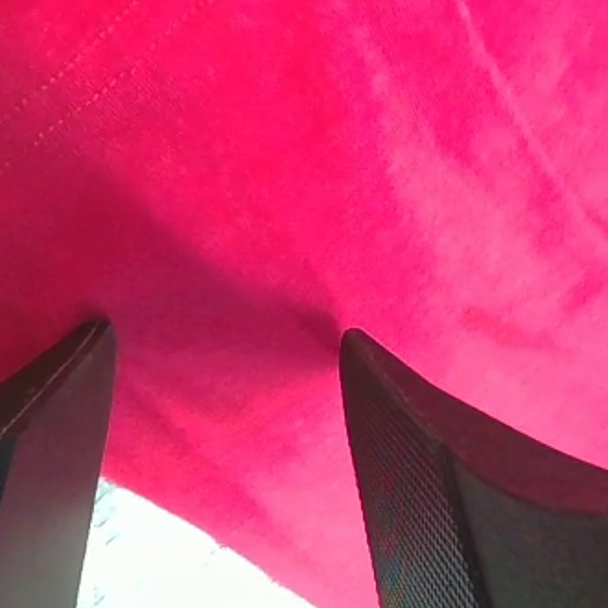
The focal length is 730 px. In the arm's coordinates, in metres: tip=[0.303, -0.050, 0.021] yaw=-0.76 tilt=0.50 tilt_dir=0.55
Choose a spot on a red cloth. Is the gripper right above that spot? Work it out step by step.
Red cloth: pixel (465, 83)
Going straight down, the gripper lands at: (217, 332)
Error right in the picture ~ 0.047 m
Error up in the picture ~ 0.051 m
Picture right, in the arm's axes = (cos(yaw), sin(yaw)) = (cos(-0.76), sin(-0.76)) = (0.725, -0.689)
Picture up, in the arm's axes = (-sin(yaw), cos(yaw)) = (0.689, 0.725)
Move = error right * picture right + error up * picture up = 0.047 * (0.725, -0.689) + 0.051 * (0.689, 0.725) = (0.069, 0.005) m
Goal = tip + move = (0.303, -0.050) + (0.069, 0.005) = (0.372, -0.045) m
Length of the move = sqrt(0.069**2 + 0.005**2) = 0.069 m
Lined up (within 0.02 m)? 0.069 >= 0.02, so no
